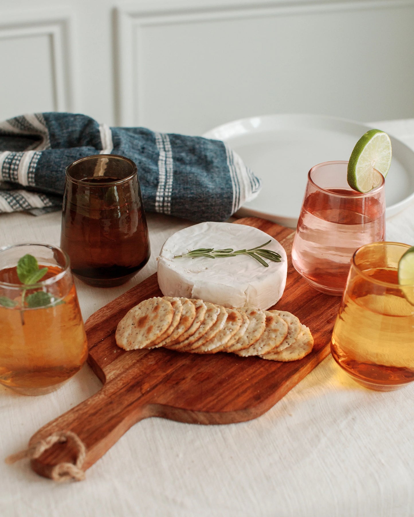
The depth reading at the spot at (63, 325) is 22.4 in.
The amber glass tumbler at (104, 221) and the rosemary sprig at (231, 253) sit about 4.6 in from each other.
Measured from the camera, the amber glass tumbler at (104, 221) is 25.5 in away.
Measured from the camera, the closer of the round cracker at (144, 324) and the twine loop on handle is the twine loop on handle.
